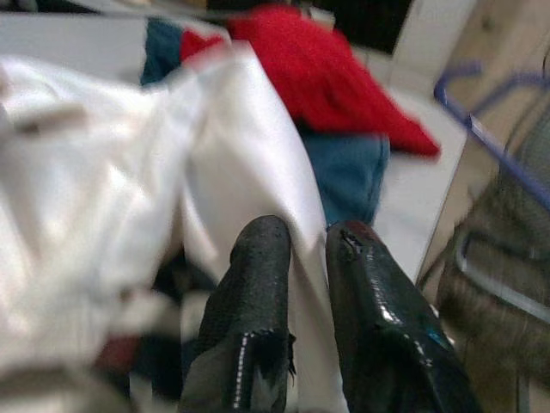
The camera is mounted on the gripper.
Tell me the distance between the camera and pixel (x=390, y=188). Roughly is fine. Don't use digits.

Three hundred forty-three millimetres.

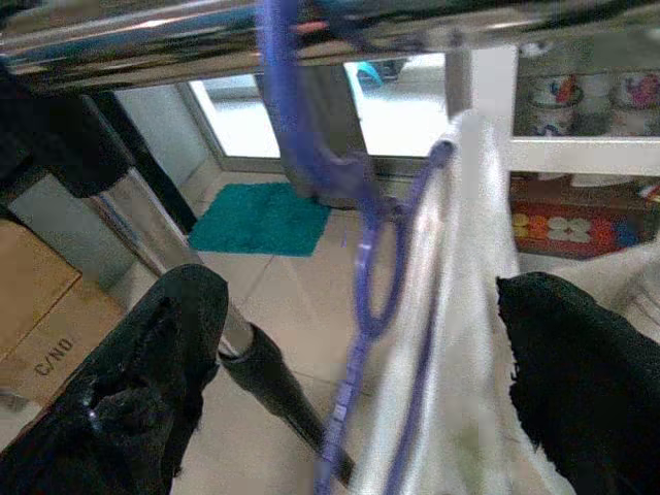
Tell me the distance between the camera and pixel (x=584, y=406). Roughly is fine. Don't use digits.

Seventy-two millimetres.

